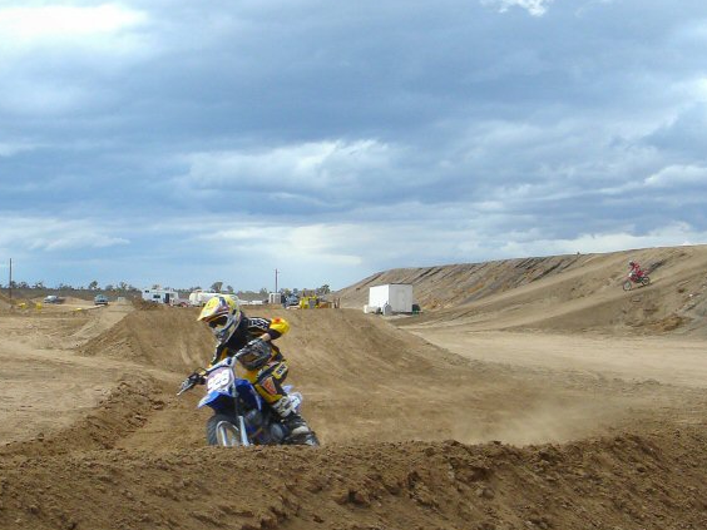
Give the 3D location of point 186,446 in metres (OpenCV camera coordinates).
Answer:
(-2.59, 2.82, 15.20)

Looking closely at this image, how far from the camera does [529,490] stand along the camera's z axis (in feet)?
29.9

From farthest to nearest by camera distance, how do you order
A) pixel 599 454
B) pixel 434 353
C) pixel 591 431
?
1. pixel 434 353
2. pixel 591 431
3. pixel 599 454

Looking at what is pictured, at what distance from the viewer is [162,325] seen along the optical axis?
3005 cm

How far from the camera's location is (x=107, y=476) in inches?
276

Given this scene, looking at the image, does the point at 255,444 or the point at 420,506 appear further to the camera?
the point at 255,444

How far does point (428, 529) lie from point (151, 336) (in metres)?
22.2

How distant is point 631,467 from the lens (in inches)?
411

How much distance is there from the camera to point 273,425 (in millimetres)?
10675

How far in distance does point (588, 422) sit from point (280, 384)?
7993mm

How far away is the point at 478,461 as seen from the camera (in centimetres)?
903

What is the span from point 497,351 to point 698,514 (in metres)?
27.3

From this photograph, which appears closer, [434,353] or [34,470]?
[34,470]

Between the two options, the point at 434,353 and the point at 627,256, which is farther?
the point at 627,256

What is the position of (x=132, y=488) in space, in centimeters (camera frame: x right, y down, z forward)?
(-158, 160, 696)

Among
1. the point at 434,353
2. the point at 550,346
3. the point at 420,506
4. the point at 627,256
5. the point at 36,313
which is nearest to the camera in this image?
the point at 420,506

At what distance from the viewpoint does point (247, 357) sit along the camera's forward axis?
1048cm

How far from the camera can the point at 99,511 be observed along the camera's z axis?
652cm

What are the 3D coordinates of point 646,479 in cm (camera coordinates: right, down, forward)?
(293, 217, 1042)

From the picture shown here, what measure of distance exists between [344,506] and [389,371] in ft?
66.9

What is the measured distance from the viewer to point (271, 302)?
70930 mm

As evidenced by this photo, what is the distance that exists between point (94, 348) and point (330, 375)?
7556 millimetres

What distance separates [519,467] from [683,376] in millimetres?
21737
